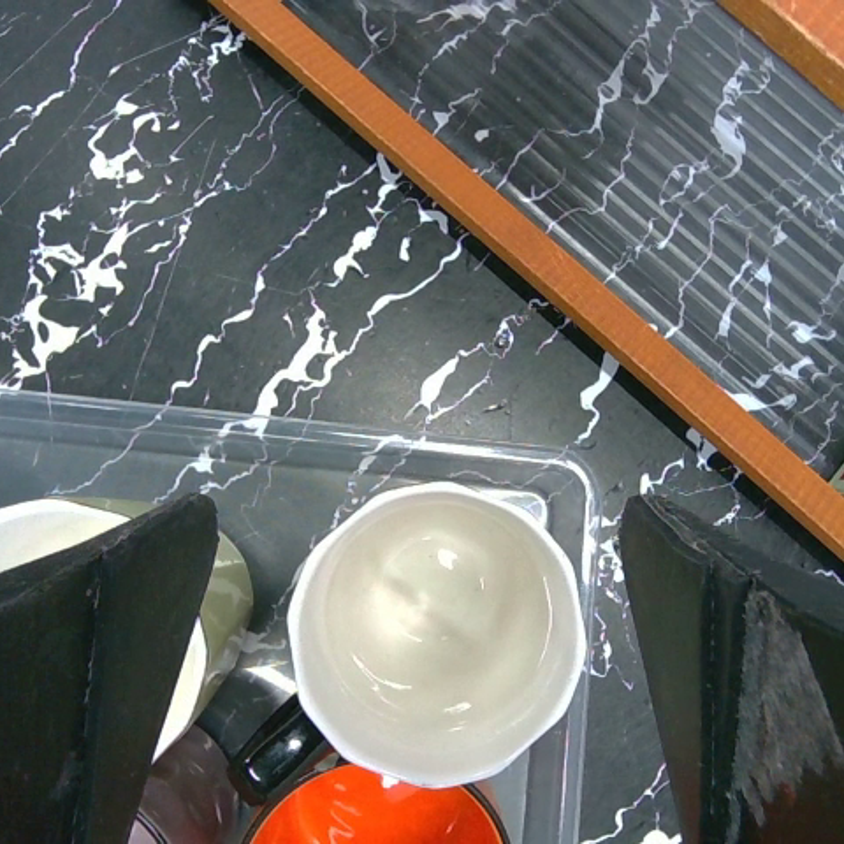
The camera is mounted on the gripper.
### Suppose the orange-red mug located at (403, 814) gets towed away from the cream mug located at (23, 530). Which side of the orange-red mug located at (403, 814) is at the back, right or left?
left

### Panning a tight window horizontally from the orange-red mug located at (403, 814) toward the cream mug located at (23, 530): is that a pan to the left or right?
left

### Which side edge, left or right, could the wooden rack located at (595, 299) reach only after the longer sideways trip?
left

